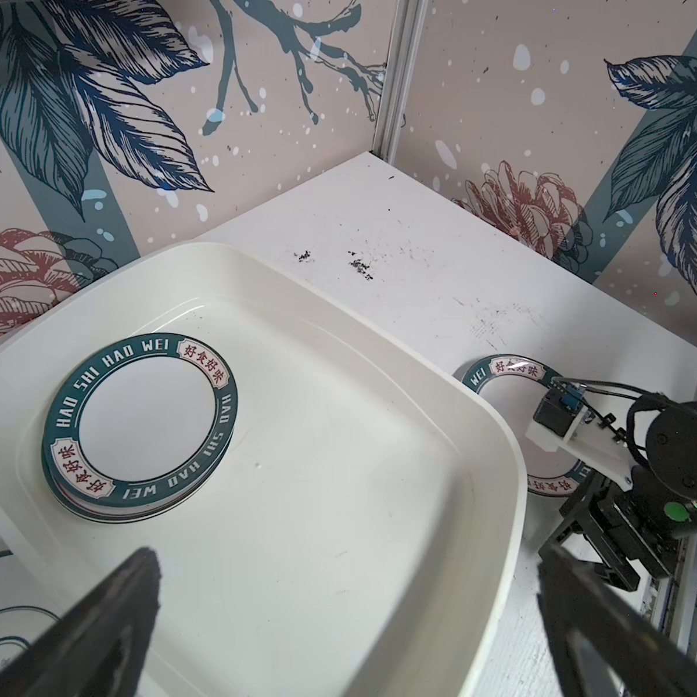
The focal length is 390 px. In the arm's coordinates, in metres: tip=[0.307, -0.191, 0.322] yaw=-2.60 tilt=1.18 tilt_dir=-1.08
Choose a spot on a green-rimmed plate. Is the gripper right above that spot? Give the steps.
Green-rimmed plate: pixel (139, 424)
Going straight down, the gripper lands at: (304, 663)
Offset right in the image ≈ -0.184 m
Offset up in the image ≈ 0.187 m
Image right, in the arm's axes = (cos(yaw), sin(yaw)) = (cos(-2.60), sin(-2.60)) = (-0.857, -0.516)
Image up, in the arm's axes = (-sin(yaw), cos(yaw)) = (0.516, -0.857)
Move = offset right · image right + offset up · image up = -0.184 · (-0.857, -0.516) + 0.187 · (0.516, -0.857) = (0.254, -0.065) m
Goal = tip + move = (0.307, -0.191) + (0.254, -0.065) = (0.561, -0.256) m
Length of the move = √(0.254² + (-0.065)²) = 0.262 m
Lined up (within 0.02 m)? 0.262 ≥ 0.02, so no
